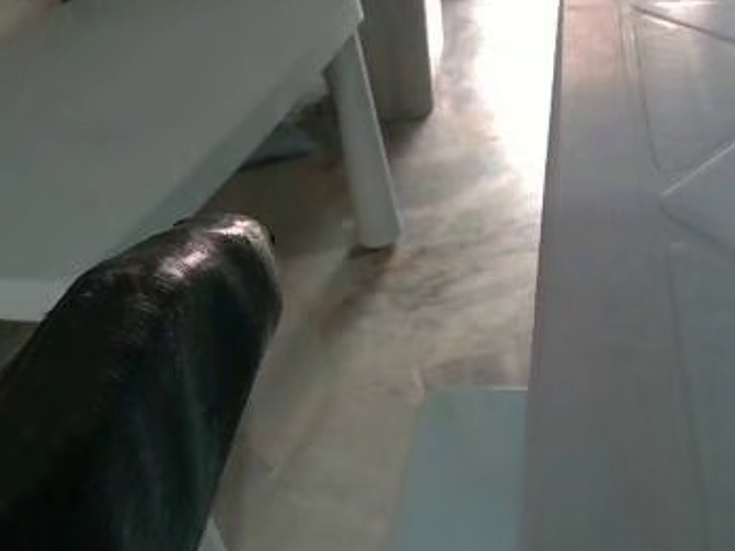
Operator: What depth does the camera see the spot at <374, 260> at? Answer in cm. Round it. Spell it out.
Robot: One hundred thirty-six centimetres.
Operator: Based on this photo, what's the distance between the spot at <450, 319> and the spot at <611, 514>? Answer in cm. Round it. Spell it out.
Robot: One hundred eight centimetres.
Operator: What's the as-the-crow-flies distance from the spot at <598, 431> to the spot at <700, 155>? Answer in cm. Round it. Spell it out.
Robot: Eleven centimetres.
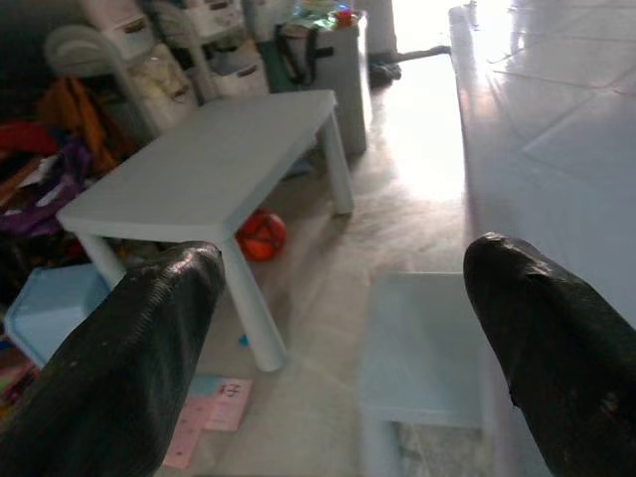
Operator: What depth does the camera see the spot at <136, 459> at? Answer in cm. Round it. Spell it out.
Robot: Six centimetres.
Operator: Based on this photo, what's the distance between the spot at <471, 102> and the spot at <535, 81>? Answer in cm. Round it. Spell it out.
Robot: Six centimetres.
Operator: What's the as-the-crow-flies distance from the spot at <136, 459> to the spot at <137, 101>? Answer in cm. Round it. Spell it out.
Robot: One hundred forty-eight centimetres.
